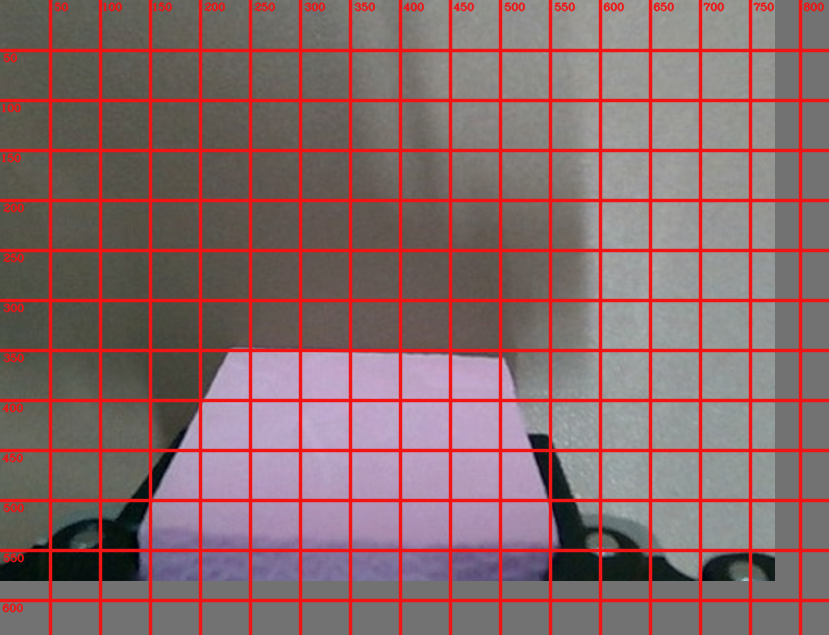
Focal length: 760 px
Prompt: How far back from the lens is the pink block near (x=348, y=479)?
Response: 123 mm

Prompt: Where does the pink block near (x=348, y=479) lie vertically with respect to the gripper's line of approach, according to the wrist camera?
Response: 21 mm up

